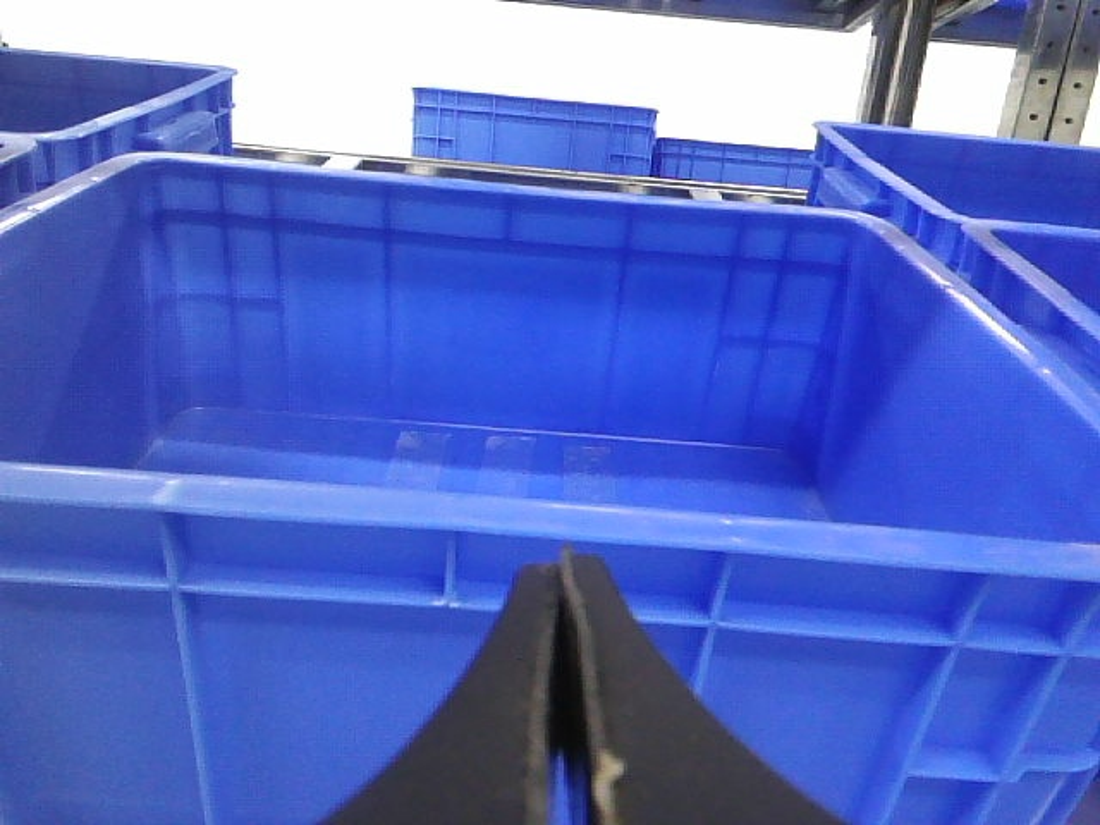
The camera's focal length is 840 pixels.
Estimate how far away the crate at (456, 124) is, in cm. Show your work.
Actual span ≈ 43.1 cm
Edge pixels: (415, 121), (651, 143)
Span in the image = sqrt((651 - 415)^2 + (143 - 121)^2) = 237 px
Distance = focal length * actual span / span in the image = 840 * 43.1 / 237 = 152.8 cm
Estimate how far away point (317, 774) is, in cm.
25.1
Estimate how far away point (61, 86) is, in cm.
77.5
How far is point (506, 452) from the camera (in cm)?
52.8
